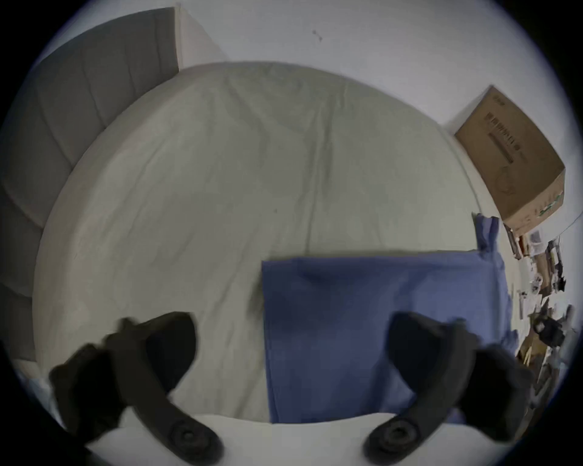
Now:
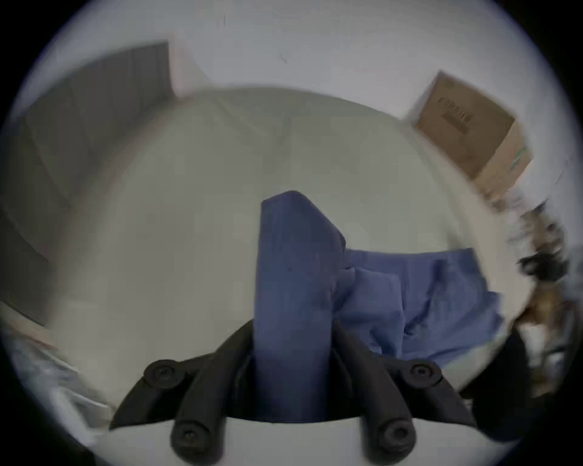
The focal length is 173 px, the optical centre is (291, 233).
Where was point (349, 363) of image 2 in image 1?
on the gripper
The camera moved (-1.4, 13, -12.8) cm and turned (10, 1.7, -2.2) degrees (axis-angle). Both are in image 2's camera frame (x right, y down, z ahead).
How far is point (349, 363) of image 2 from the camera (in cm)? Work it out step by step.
Match in image 1: it moves with the camera, so can't triangulate
Estimated depth ≈ 5.3 cm
